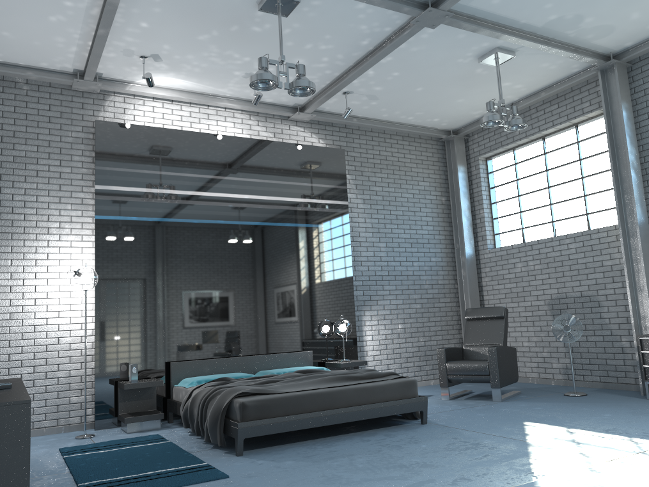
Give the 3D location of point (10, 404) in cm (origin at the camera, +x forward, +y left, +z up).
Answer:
(297, 165, -85)

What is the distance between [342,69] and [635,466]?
5.06m

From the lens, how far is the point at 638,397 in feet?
20.7

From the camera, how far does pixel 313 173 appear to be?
794 cm

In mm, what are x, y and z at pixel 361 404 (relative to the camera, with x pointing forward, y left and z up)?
(5095, -333, -1441)

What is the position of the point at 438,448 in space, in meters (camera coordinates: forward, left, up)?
(4.35, -0.87, -1.57)

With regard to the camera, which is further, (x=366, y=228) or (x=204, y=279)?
(x=366, y=228)

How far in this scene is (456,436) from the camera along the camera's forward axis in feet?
15.6

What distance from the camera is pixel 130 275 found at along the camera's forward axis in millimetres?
6533

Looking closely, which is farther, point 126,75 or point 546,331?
point 546,331

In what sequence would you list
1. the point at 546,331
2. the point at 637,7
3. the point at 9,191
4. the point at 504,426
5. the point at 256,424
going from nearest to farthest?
the point at 256,424 < the point at 504,426 < the point at 637,7 < the point at 9,191 < the point at 546,331

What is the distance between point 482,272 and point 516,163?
177 centimetres

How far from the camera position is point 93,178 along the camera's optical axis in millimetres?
6635

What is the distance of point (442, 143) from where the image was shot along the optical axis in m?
9.43

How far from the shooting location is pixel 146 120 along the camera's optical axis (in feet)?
23.1

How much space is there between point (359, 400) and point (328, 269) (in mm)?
2945

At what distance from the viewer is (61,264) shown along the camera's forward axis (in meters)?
6.33

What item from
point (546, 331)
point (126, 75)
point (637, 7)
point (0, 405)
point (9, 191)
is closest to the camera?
point (0, 405)

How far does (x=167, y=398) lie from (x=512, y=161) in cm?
601

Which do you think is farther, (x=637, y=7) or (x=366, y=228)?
(x=366, y=228)

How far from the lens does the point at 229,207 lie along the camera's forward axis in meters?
7.25

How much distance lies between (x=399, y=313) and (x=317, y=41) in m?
4.17

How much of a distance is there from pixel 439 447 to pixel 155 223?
4.17 metres
